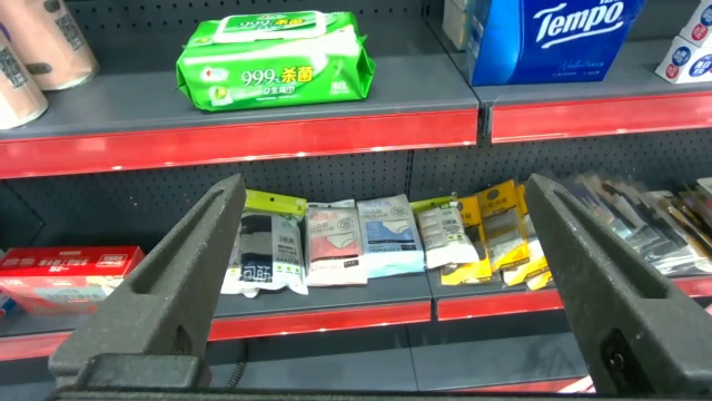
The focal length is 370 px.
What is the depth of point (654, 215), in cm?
84.7
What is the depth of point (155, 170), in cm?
75.8
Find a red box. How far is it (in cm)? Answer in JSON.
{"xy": [58, 280], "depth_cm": 62.6}
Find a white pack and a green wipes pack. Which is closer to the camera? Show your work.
White pack: at (335, 250), depth ≈ 74.0 cm
Green wipes pack: at (285, 59), depth ≈ 36.6 cm
Comparison: 36.6 < 74.0
Answer: green wipes pack
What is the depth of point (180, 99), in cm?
42.4
